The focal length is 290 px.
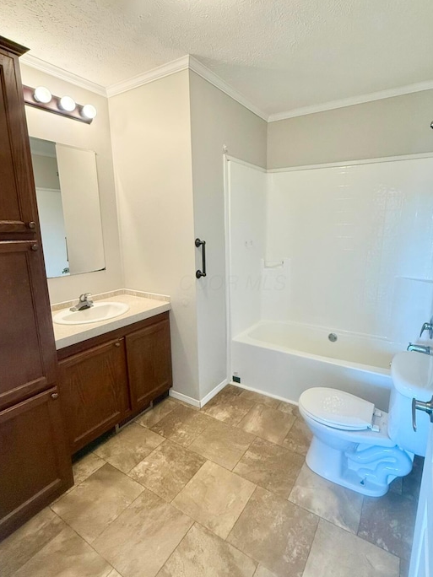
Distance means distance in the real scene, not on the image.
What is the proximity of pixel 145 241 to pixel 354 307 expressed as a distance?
1.99 m

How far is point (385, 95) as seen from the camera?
2.23 meters

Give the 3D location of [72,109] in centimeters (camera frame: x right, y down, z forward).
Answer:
(-101, -127, 209)

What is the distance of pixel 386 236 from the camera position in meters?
2.42

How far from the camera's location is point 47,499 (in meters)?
1.62

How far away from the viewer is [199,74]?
198 cm

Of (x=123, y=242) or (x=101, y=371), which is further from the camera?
(x=123, y=242)

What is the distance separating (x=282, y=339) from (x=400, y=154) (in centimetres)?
198

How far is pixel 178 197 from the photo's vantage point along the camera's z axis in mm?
2113

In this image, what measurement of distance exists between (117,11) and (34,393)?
196cm

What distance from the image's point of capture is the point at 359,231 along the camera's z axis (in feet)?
8.40

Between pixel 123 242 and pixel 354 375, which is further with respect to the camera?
pixel 123 242

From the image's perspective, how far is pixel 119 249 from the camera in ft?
8.46

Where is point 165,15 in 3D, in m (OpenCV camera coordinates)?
(-0.26, -1.41, 1.48)

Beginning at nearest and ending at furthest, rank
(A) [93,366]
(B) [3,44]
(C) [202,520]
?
(B) [3,44] < (C) [202,520] < (A) [93,366]

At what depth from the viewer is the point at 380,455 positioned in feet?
5.10

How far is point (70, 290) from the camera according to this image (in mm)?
2300

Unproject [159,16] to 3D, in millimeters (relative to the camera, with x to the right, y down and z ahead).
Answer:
(-288, -1409, 1489)

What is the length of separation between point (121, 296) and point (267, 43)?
210 cm

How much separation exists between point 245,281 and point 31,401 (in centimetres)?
189

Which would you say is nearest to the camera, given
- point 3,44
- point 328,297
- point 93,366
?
point 3,44

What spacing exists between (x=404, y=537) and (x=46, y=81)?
3385 millimetres

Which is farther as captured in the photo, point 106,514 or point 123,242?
point 123,242
